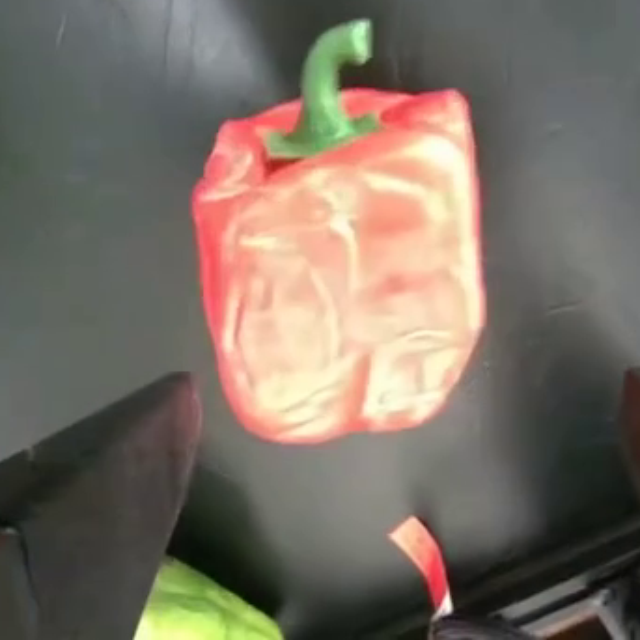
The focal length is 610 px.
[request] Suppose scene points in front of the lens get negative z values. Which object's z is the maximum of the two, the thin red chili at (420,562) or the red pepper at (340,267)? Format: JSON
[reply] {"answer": "the red pepper"}
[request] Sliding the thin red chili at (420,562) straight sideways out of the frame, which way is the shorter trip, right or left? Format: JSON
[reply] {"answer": "right"}
